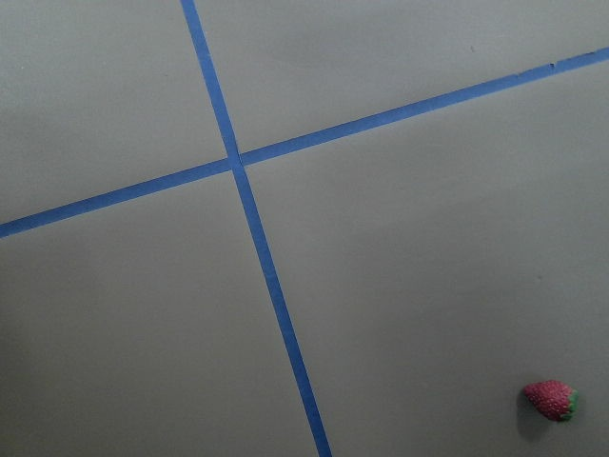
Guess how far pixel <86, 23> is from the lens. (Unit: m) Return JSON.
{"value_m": 0.339}

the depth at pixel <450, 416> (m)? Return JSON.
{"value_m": 0.355}

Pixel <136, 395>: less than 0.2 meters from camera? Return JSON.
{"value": false}

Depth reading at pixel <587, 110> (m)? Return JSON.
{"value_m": 0.357}

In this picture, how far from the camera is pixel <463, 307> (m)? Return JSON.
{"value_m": 0.355}

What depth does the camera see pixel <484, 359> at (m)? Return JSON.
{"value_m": 0.356}

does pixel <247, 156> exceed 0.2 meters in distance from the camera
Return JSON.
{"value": true}

